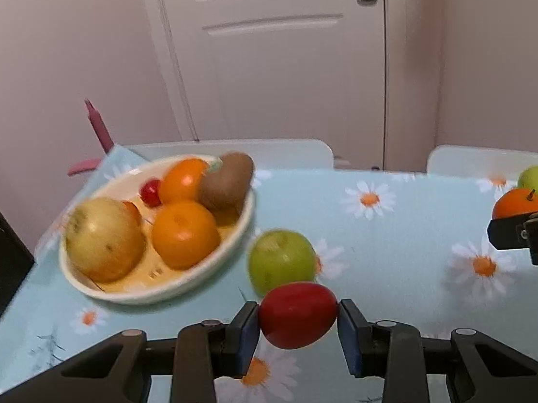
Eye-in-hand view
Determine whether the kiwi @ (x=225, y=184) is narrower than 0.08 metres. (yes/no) Yes
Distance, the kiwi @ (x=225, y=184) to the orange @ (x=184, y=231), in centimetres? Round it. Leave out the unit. 5
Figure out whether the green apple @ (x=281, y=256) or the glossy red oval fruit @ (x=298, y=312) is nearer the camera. glossy red oval fruit
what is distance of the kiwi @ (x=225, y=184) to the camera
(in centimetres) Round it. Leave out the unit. 30
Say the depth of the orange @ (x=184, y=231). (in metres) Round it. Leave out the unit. 0.28
